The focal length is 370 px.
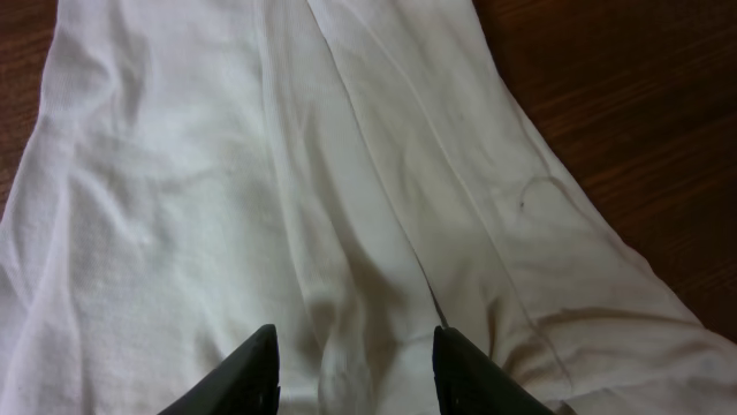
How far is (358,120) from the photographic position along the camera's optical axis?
12.7 cm

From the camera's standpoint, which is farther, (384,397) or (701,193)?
(701,193)

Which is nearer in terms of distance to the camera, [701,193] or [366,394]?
[366,394]

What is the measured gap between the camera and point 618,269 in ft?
0.412

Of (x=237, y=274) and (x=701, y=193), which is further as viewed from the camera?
(x=701, y=193)

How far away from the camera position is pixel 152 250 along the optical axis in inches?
4.57

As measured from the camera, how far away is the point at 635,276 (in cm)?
12.5

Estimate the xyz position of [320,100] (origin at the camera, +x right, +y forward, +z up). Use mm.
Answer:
(-15, 127, 36)

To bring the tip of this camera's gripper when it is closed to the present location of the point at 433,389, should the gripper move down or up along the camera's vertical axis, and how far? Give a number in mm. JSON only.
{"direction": "down", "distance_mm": 23}

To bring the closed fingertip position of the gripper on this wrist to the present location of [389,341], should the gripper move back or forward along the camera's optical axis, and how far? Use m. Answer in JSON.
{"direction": "forward", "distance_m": 0.023}

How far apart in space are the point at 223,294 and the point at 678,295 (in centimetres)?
15.7

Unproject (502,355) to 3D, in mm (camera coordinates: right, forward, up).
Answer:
(44, 118, -47)

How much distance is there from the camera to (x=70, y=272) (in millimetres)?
113

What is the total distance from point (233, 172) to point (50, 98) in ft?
0.209

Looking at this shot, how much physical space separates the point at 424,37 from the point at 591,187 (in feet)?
0.266

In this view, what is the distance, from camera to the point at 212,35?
12.7cm

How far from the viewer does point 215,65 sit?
12.6 centimetres

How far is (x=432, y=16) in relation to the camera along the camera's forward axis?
13.4cm

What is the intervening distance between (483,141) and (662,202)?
73mm

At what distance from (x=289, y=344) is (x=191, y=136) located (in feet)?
0.241

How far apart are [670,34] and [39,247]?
0.779 ft

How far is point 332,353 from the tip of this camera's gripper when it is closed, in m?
0.025

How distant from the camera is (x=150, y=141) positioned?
0.120 meters

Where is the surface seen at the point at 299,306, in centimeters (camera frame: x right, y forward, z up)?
(-2.0, 11.8, -3.1)

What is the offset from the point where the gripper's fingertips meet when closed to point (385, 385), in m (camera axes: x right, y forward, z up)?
(0.006, 0.021, -0.021)
